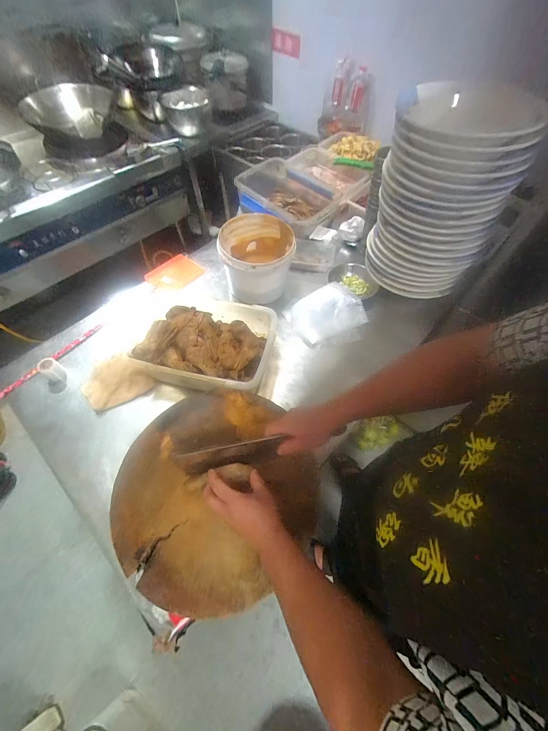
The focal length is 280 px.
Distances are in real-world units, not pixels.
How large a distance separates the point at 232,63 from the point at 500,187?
165.7 centimetres

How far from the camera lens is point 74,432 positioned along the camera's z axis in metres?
0.659

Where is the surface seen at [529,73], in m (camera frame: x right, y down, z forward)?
(0.462, -0.526, 0.507)

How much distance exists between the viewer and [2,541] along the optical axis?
113.2cm

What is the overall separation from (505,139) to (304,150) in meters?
0.859

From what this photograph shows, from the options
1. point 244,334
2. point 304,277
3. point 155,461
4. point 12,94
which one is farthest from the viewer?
point 12,94

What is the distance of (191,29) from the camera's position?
1333 mm

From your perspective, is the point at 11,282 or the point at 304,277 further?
the point at 11,282

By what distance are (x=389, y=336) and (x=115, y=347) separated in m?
0.823

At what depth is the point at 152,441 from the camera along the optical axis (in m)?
0.603

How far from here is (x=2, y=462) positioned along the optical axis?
128.8 centimetres

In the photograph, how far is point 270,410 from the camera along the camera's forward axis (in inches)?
25.24

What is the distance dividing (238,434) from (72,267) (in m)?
1.403

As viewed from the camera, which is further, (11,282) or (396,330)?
(11,282)

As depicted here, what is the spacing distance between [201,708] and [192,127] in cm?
252.5

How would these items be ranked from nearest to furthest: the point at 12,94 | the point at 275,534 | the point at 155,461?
the point at 275,534 < the point at 155,461 < the point at 12,94

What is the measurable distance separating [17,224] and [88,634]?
157.0cm

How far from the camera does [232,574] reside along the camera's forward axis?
466 millimetres

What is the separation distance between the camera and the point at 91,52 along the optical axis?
4.412ft

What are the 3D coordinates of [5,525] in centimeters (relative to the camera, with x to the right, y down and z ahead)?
(-112.0, 66.6, 116.9)

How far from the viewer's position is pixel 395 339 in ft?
2.751

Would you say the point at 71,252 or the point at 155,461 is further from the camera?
the point at 71,252

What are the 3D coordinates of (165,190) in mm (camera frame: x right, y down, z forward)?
(-556, -902, 1442)
